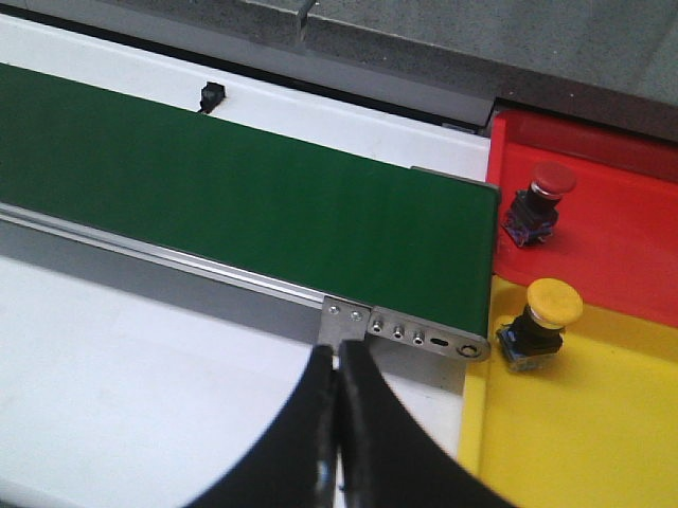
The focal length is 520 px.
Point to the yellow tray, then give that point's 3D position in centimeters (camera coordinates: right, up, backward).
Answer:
(594, 433), at (18.4, -13.6, -37.4)

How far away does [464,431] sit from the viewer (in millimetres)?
344

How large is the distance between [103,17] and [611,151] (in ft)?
2.01

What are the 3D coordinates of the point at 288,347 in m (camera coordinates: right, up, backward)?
(-0.036, -0.081, -0.398)

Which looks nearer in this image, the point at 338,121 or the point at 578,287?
the point at 578,287

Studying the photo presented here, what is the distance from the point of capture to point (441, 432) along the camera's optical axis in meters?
0.36

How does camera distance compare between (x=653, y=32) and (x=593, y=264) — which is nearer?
(x=593, y=264)

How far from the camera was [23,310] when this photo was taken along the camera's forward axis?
0.40 metres

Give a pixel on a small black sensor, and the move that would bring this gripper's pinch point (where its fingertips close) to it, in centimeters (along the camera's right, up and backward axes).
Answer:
(210, 98), offset (-14.3, 19.1, -46.8)

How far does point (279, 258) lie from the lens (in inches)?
14.34

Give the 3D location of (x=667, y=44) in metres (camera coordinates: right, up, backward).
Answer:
(0.379, 0.224, -0.599)

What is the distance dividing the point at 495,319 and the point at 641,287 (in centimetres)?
14.8

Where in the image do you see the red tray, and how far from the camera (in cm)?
(625,242), 50.5 cm

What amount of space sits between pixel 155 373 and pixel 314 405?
0.32 meters

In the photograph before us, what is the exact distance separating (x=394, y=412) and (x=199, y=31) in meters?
0.62

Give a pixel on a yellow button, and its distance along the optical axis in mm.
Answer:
(540, 318), 351 mm

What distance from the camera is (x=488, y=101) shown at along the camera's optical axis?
1.890ft

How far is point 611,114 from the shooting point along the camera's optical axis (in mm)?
533

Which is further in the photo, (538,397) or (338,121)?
(338,121)

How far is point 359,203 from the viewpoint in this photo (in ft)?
1.34

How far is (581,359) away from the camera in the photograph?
414 millimetres

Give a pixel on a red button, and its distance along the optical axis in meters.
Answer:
(538,198), 0.452 meters
